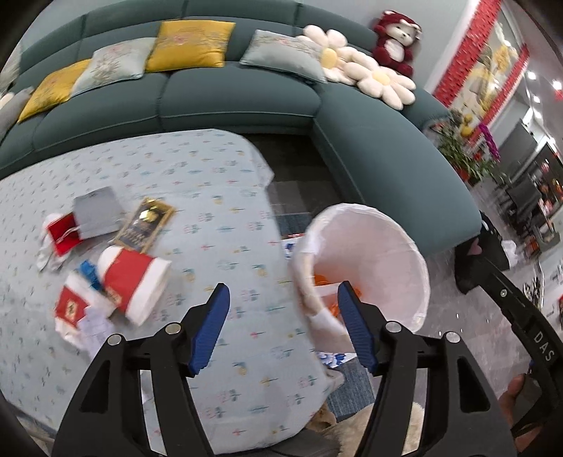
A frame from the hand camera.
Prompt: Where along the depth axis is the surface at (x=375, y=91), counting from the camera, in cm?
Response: Roughly 102.1 cm

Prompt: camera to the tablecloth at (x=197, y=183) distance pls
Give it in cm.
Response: Roughly 34.8 cm

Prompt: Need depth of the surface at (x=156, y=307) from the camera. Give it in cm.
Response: Roughly 22.6 cm

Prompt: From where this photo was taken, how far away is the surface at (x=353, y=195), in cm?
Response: Roughly 71.3 cm

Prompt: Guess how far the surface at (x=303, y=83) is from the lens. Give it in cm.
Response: Roughly 88.9 cm

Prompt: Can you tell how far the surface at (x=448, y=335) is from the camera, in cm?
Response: Roughly 6.0 cm

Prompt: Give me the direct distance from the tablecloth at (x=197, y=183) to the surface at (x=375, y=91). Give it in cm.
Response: Roughly 122.2 cm

